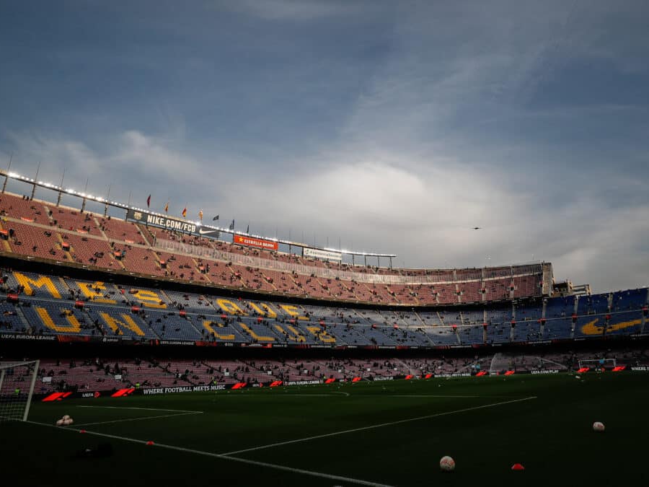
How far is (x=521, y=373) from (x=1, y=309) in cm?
6491

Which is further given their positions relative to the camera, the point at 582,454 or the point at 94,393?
the point at 94,393

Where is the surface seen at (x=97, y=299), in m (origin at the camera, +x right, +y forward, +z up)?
(-27.75, 52.49, -6.93)

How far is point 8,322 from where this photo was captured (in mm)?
41257

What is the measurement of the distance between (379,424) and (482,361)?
63815 mm

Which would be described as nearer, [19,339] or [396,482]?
[396,482]

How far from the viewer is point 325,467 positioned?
9.21 metres

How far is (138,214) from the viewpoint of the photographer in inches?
2773

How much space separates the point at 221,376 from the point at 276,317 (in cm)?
1699

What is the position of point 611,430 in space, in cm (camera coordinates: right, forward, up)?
(818, 1134, -532)

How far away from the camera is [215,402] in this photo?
28.8 m

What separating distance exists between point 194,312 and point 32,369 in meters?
21.2

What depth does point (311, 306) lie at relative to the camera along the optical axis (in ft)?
253

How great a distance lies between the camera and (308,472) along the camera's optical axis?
28.9 ft

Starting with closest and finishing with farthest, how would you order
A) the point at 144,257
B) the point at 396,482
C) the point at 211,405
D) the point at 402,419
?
1. the point at 396,482
2. the point at 402,419
3. the point at 211,405
4. the point at 144,257

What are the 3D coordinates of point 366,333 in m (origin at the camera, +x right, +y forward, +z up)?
(7.47, 72.07, -15.79)

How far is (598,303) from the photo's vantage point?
7115 centimetres

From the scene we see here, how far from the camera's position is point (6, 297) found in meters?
45.0

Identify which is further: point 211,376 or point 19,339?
point 211,376

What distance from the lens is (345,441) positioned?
40.2 feet

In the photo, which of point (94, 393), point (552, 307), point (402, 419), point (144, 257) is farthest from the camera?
point (552, 307)

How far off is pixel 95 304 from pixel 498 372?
5832 centimetres

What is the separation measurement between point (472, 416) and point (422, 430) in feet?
12.2
